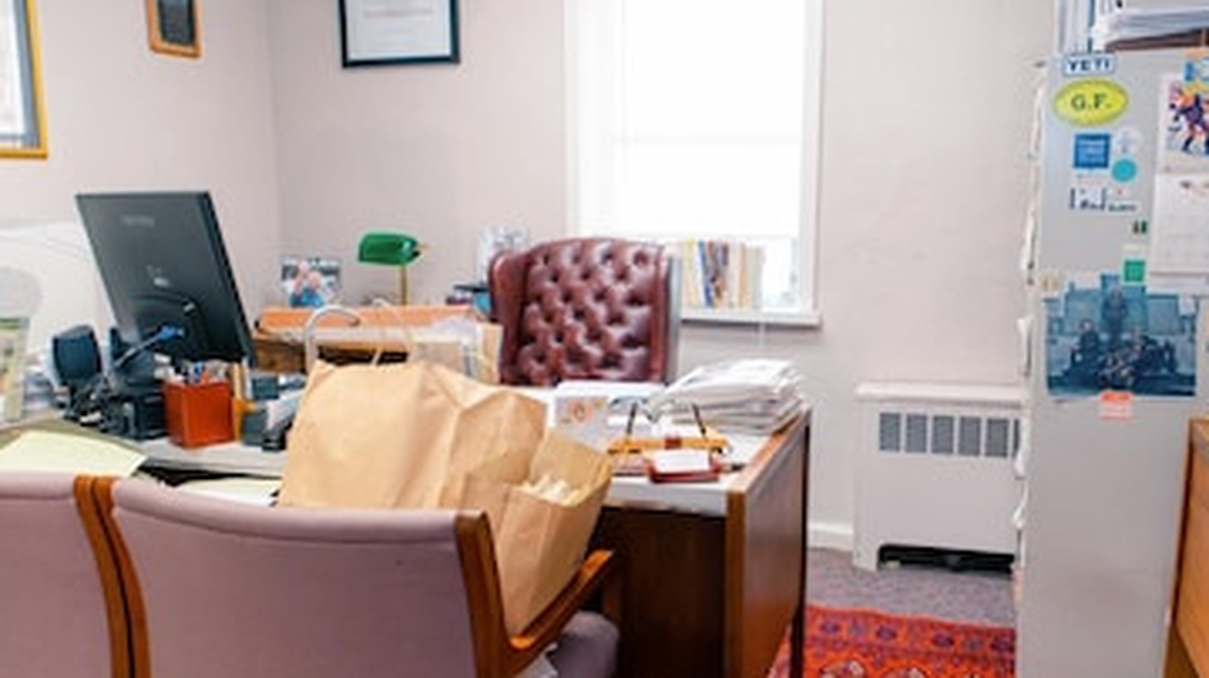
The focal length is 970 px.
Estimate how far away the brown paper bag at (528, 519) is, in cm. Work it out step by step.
Endpoints: (544, 433), (544, 613)
Real size ≈ 25.8 cm
Size in pixels = 613 − 433 = 180 px
Distance = focal length × real size / size in pixels = 970 × 25.8 / 180 = 139.0 cm
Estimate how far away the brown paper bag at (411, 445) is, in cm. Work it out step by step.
Endpoints: (288, 433), (545, 431)
Real size ≈ 37.5 cm
Size in pixels = √((545 − 288)² + (433 − 431)²) = 257 px
Distance = focal length × real size / size in pixels = 970 × 37.5 / 257 = 141.5 cm
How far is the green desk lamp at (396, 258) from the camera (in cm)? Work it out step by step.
Endpoints: (399, 231), (399, 304)
Real size ≈ 27.9 cm
Size in pixels = 304 − 231 = 73 px
Distance = focal length × real size / size in pixels = 970 × 27.9 / 73 = 370.7 cm
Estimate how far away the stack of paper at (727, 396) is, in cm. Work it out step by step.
Endpoints: (647, 405), (807, 405)
Real size ≈ 34.9 cm
Size in pixels = 807 − 647 = 160 px
Distance = focal length × real size / size in pixels = 970 × 34.9 / 160 = 211.6 cm
